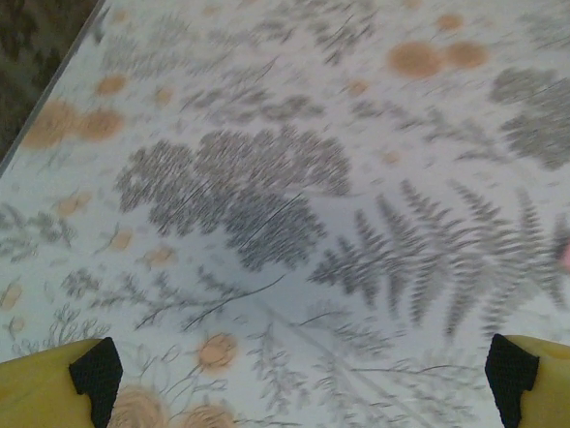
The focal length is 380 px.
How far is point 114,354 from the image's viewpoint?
0.310 ft

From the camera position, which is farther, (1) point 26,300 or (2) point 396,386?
(1) point 26,300

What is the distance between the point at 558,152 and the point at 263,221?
20.1 cm

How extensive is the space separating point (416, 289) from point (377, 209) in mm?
53

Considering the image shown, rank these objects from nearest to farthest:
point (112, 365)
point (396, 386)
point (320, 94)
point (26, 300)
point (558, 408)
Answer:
point (558, 408)
point (112, 365)
point (396, 386)
point (26, 300)
point (320, 94)

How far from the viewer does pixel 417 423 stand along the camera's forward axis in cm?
18.0

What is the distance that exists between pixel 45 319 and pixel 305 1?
1.019 feet

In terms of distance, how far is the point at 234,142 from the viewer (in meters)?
0.264

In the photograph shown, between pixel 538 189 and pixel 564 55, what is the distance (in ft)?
0.418

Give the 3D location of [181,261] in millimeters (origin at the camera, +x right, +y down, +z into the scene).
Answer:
(-62, 29, 227)

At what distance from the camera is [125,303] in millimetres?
218

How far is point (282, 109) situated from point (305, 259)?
0.381ft

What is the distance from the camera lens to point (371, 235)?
8.90 inches

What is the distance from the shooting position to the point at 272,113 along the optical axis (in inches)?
10.76

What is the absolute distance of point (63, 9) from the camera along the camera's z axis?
379 millimetres

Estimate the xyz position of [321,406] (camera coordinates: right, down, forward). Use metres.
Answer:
(0.019, 0.097, 0.187)

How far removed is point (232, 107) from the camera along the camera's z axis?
27.9cm

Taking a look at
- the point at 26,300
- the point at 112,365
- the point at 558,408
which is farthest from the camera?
the point at 26,300

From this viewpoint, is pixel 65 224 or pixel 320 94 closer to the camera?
pixel 65 224

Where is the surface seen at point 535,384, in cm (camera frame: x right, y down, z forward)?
(5.1, 3.5, 7.4)

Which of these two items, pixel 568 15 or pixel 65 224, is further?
pixel 568 15

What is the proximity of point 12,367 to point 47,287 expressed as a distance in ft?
0.568

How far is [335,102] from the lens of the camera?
27.5 centimetres
